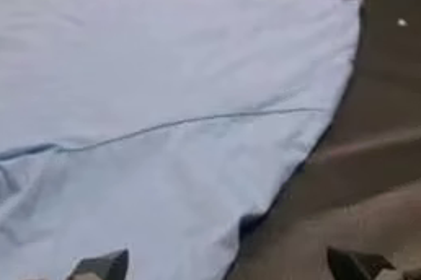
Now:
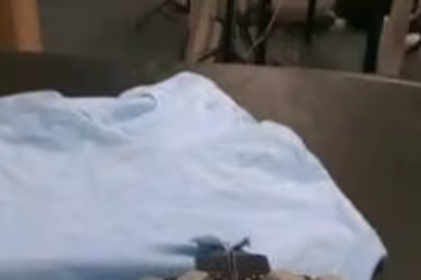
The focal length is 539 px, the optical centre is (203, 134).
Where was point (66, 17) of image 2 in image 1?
out of view
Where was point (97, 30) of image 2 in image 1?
out of view
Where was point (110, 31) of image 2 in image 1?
out of view
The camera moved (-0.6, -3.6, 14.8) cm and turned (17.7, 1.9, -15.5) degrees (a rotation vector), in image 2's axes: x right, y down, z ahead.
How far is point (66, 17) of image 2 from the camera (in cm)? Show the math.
In image 1: out of view, so can't triangulate
Depth ≈ 345.4 cm
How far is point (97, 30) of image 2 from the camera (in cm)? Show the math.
In image 1: out of view, so can't triangulate
Depth ≈ 326.0 cm
